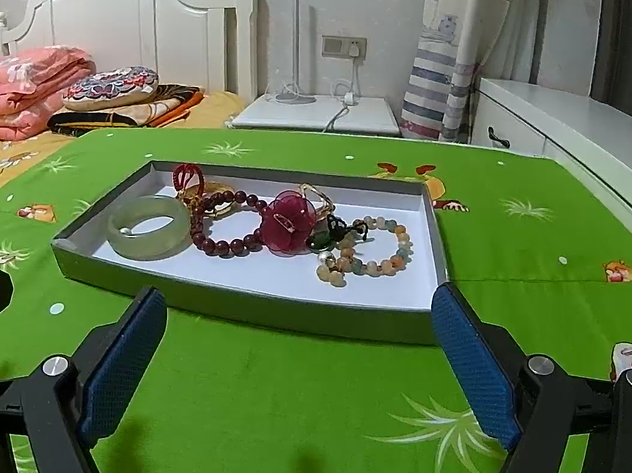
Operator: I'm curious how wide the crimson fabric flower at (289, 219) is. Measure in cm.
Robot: 4.0 centimeters
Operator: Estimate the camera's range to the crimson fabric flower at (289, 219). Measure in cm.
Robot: 29.0 centimeters
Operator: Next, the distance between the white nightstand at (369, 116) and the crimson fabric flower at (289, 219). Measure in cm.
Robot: 97.5 centimeters
